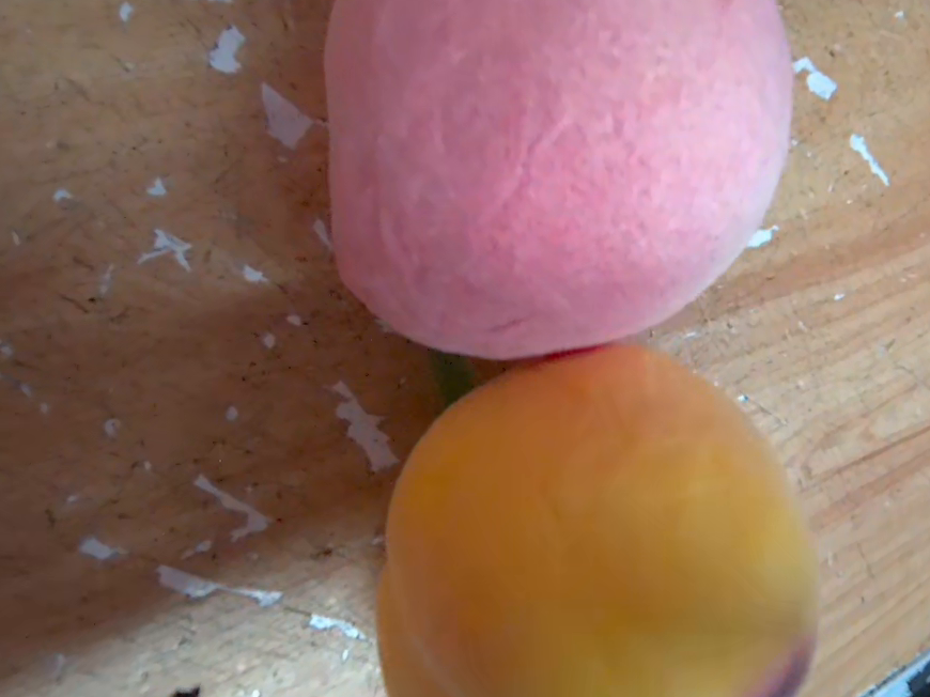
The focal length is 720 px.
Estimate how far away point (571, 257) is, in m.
0.097
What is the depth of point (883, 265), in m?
0.211
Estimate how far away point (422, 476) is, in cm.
11.5
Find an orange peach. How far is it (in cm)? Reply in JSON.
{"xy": [599, 575], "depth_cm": 9.7}
